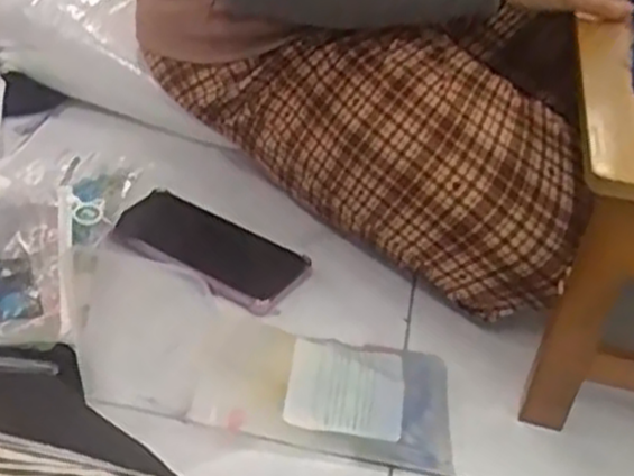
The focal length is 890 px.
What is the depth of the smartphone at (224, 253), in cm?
76.7
